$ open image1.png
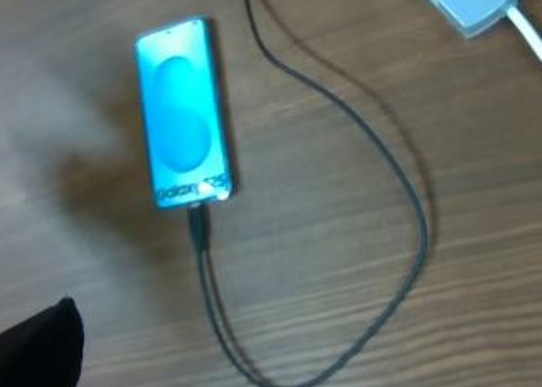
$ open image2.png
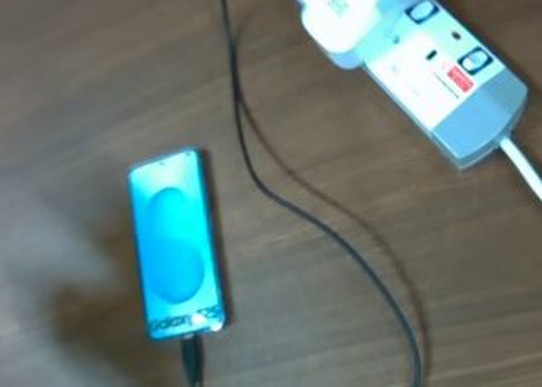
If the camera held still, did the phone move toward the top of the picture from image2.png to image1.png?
yes

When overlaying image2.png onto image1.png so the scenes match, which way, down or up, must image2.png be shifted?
up

